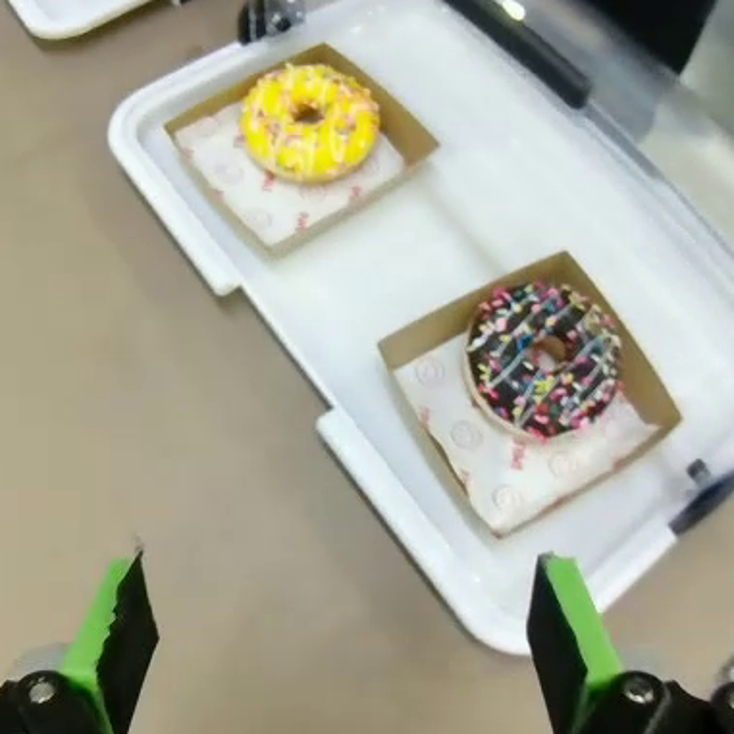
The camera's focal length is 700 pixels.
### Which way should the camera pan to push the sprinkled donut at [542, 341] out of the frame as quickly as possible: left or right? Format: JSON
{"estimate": "left"}

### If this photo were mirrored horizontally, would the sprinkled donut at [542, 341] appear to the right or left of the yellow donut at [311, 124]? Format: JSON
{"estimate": "left"}

